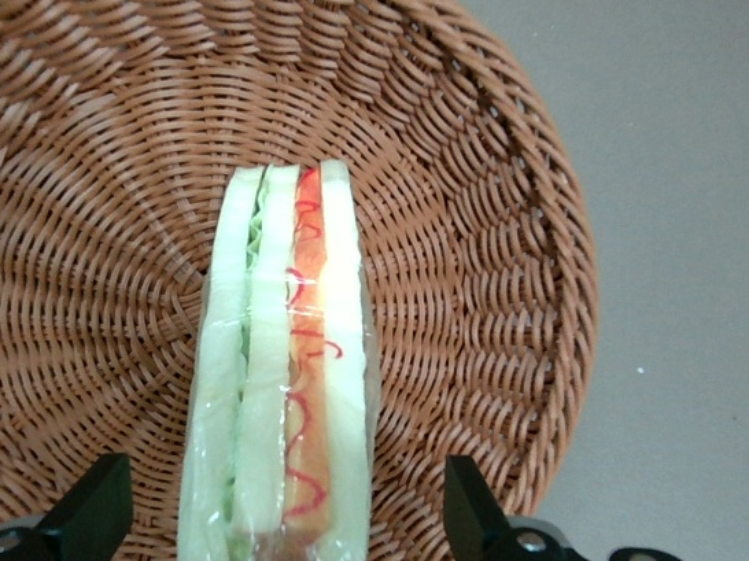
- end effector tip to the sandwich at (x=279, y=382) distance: 3 centimetres.
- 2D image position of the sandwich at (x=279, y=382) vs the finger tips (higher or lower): Higher.
